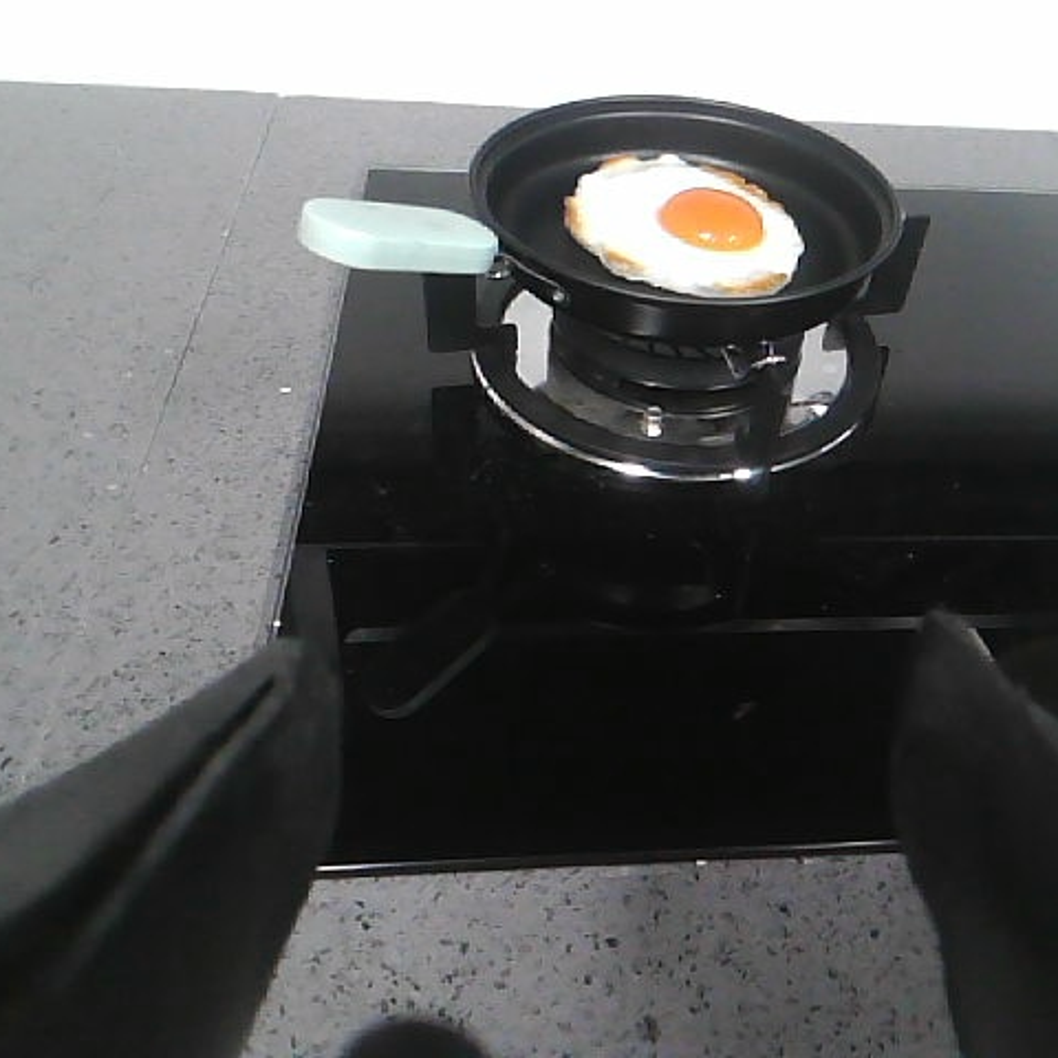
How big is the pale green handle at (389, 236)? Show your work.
Actual size: about 6.2 cm
Opposite edges: (298, 228), (498, 247)
Size in pixels = sqrt((498 - 298)^2 + (247 - 228)^2) = 201 px
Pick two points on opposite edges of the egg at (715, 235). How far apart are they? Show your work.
Actual size: about 9.6 cm
Opposite edges: (571, 195), (799, 258)
Size in pixels = sqrt((799 - 571)^2 + (258 - 195)^2) = 237 px
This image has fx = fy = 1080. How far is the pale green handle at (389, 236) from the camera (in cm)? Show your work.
Depth = focal length * actual size / size in pixels = 1080 * 6.2 / 201 = 33.3 cm
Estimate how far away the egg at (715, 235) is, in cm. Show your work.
Depth = focal length * actual size / size in pixels = 1080 * 9.6 / 237 = 43.7 cm
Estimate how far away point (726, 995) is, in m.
0.276
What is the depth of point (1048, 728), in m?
0.091
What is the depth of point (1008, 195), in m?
0.636
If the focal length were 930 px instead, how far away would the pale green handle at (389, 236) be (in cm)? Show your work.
Depth = focal length * actual size / size in pixels = 930 * 6.2 / 201 = 28.7 cm
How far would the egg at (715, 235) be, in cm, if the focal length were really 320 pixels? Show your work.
Depth = focal length * actual size / size in pixels = 320 * 9.6 / 237 = 13.0 cm
